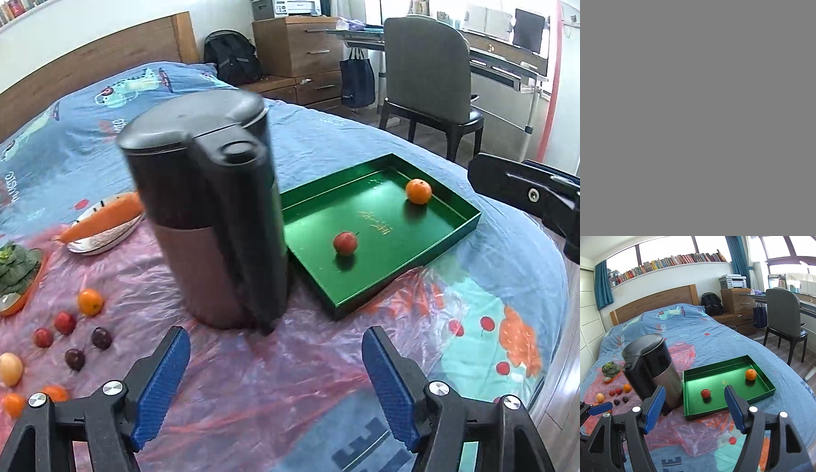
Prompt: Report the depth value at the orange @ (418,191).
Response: approximately 43.0 cm

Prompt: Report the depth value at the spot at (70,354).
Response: approximately 26.0 cm

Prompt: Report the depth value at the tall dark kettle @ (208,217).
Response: approximately 21.3 cm

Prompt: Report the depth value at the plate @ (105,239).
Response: approximately 43.6 cm

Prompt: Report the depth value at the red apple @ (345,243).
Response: approximately 36.5 cm

